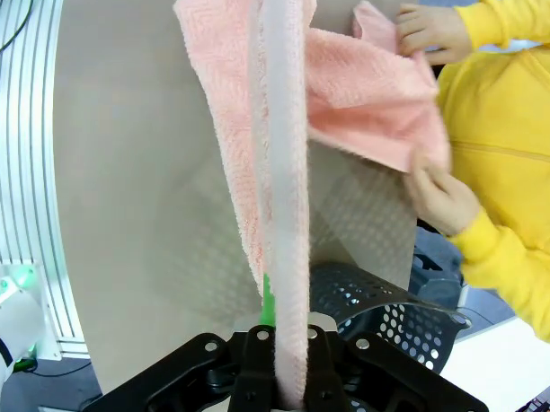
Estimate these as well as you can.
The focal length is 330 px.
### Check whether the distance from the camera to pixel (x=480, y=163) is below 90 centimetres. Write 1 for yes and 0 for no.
1

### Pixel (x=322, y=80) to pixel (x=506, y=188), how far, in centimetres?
31 centimetres

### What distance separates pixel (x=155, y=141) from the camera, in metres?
0.43 metres

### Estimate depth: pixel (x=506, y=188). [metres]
0.39 metres

